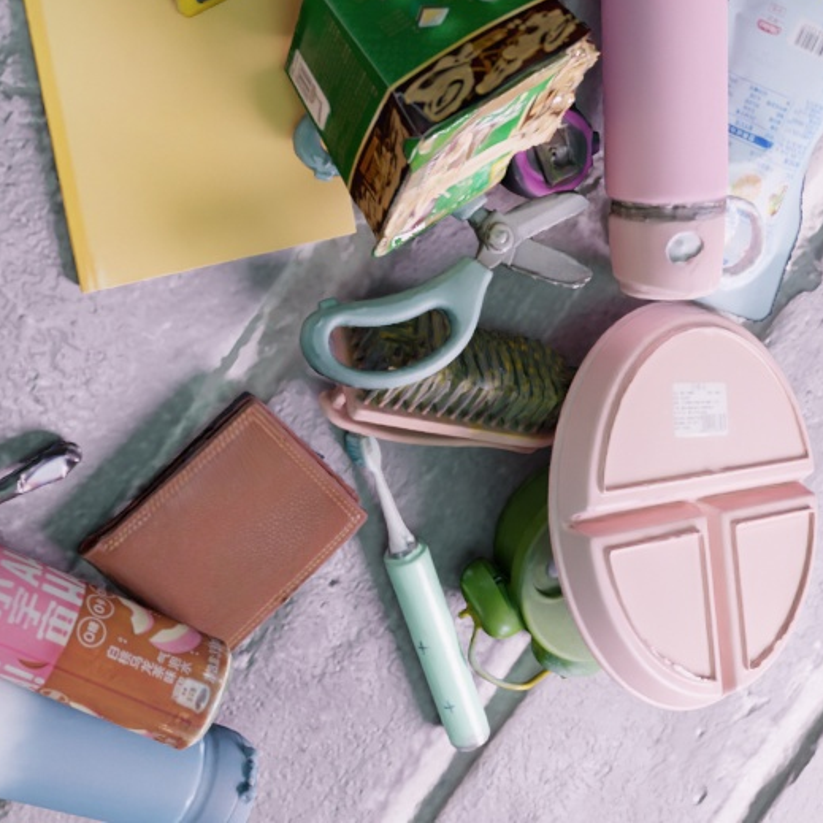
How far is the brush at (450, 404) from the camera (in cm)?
78.7
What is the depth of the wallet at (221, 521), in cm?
77.2
